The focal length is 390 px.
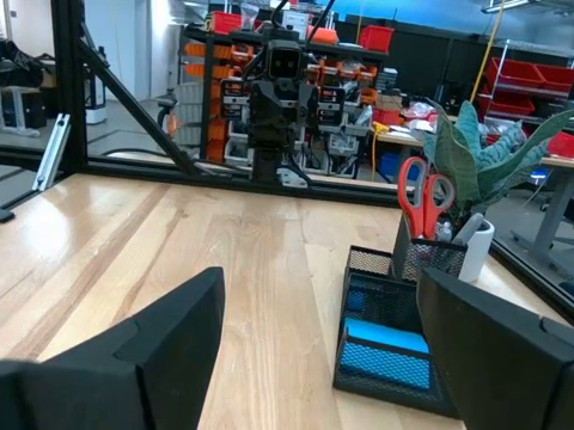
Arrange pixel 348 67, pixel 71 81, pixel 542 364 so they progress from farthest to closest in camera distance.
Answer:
1. pixel 348 67
2. pixel 71 81
3. pixel 542 364

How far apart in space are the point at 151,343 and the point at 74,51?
0.728 metres

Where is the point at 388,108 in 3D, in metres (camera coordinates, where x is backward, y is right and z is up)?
(-2.592, 0.678, 0.719)

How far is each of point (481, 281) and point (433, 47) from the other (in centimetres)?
477.1

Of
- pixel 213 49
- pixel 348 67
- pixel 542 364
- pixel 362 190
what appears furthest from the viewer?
pixel 213 49

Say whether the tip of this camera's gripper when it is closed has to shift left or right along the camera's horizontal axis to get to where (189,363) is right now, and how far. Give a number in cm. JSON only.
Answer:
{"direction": "left", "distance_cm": 2.9}

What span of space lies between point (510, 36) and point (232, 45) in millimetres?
4113

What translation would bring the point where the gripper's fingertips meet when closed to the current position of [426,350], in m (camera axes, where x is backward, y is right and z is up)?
(-0.237, 0.116, -0.103)

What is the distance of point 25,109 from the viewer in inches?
163.07

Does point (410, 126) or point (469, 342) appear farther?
point (410, 126)

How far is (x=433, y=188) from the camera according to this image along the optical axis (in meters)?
0.441

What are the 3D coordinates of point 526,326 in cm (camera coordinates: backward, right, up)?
(-6.9, 4.3, -2.0)

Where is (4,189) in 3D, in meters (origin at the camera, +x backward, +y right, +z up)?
(-2.770, -2.080, 0.189)

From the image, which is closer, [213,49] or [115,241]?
[115,241]

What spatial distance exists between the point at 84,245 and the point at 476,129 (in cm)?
54.1

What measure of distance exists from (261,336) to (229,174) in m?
0.458

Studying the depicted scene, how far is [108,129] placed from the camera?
474.7 centimetres

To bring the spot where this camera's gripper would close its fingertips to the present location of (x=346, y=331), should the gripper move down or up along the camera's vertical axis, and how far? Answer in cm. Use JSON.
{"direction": "down", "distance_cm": 8.7}

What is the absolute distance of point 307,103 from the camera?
56.6 centimetres

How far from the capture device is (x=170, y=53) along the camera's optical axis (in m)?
5.424

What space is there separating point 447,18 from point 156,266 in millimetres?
5270

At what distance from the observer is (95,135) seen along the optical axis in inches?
172.27

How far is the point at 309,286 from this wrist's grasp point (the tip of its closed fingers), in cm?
34.5

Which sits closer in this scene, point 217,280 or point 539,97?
point 217,280

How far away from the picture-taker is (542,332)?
6.7cm

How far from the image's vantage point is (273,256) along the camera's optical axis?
1.665 feet

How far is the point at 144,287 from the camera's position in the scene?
1.312 feet
